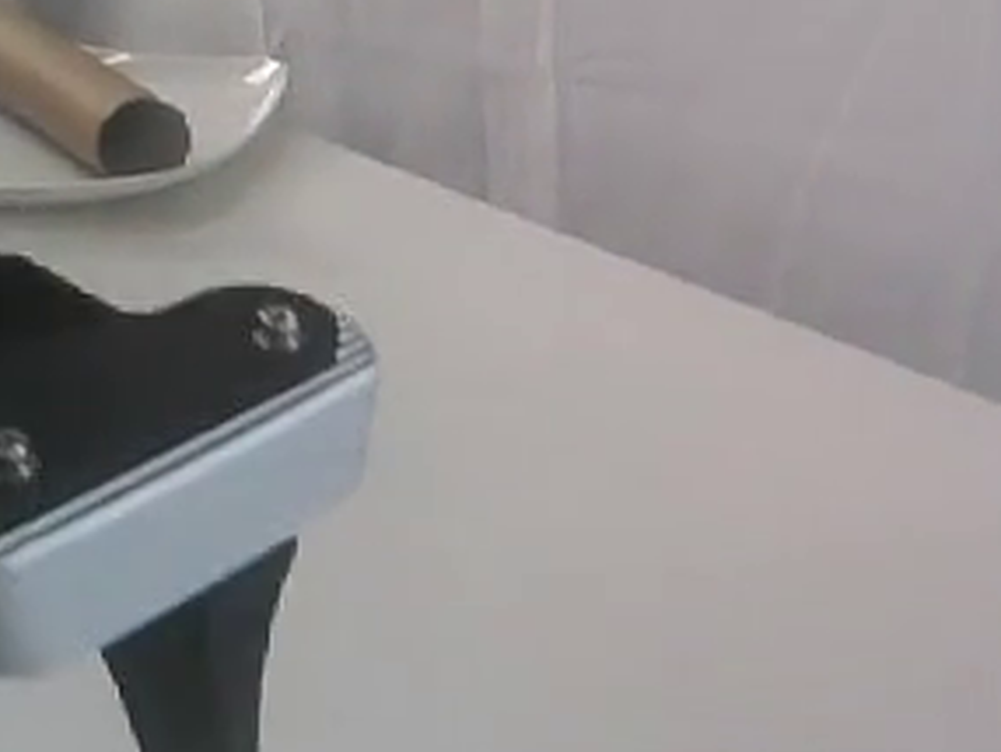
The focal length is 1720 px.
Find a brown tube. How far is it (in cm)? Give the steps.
Pixel: (36, 75)
Edges: (21, 123), (76, 42)
Apparent size = √((76 - 21)² + (123 - 42)²) = 98 px
Real size ≈ 5.0 cm
Depth = focal length × real size / apparent size = 1720 × 5.0 / 98 = 87.8 cm
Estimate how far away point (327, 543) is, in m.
0.624
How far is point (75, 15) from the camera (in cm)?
103.6
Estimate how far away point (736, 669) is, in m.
0.583
